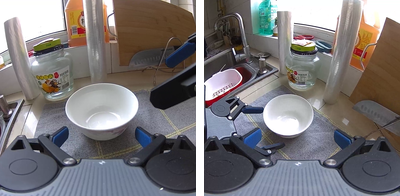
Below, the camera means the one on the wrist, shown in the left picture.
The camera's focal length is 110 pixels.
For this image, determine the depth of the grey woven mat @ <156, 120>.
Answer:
Somewhere near 19.3 centimetres.
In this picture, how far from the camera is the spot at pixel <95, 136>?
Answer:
Around 14.9 centimetres.
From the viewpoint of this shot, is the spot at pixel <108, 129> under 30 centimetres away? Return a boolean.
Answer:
True
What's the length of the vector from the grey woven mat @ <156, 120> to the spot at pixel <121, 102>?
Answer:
roughly 7.8 centimetres
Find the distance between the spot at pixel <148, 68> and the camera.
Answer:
It's 39.3 centimetres away.
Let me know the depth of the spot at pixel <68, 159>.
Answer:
Somewhere near 5.9 centimetres.
